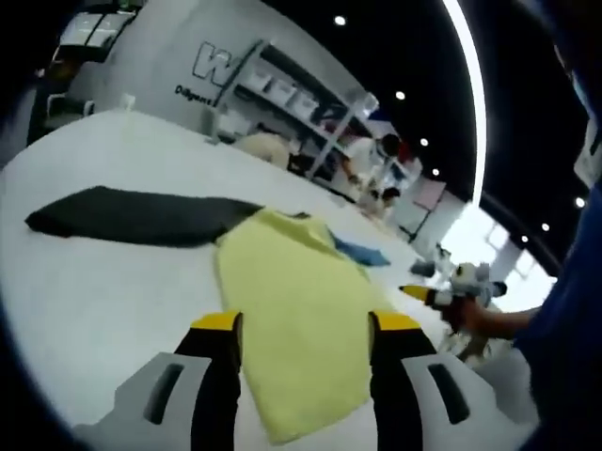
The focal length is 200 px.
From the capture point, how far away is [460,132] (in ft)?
8.82

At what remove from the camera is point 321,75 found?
8.086 feet

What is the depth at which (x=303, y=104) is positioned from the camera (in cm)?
206.6

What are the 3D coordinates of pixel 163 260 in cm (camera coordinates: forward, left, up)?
(18.0, 15.9, -3.8)

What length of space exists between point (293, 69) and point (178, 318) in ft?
9.02

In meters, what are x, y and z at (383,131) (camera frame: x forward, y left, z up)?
(3.861, -1.738, 2.138)

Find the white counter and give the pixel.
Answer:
(103, 301)

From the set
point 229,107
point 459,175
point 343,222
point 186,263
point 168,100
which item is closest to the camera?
point 186,263

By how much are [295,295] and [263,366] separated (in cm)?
12.8

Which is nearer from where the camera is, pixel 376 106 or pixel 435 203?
pixel 435 203

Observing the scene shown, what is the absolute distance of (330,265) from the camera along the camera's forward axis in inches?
16.33

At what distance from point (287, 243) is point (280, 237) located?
0.02 metres

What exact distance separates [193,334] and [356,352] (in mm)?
225

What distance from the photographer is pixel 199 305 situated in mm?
168

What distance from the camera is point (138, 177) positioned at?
0.854 feet

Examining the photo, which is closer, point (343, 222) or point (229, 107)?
point (343, 222)

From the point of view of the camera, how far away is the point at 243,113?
7.470 ft

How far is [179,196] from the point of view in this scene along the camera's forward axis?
292 millimetres
